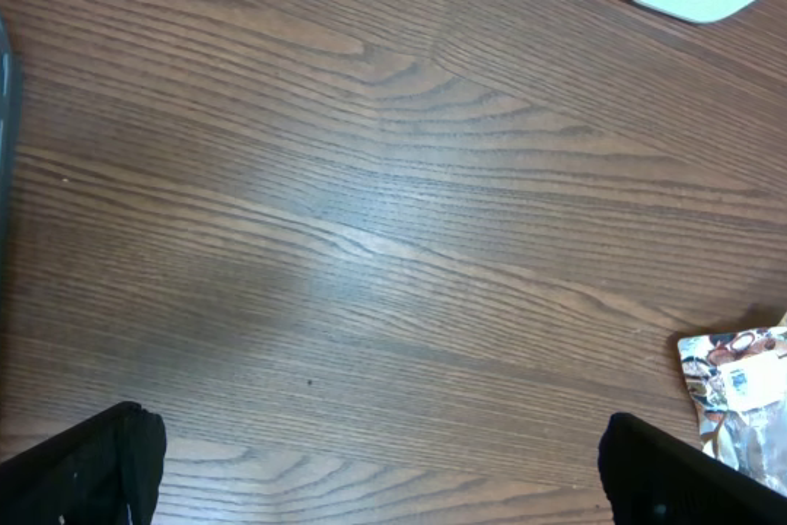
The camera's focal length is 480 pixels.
(1) check: width of the white printed label @ column 755, row 374 < 0.07 meters?
a) Yes
b) No
Solution: a
(2) The white printed label @ column 755, row 374 — depth?
a) 0.197 meters
b) 0.103 meters
c) 0.377 meters
d) 0.719 meters
Solution: c
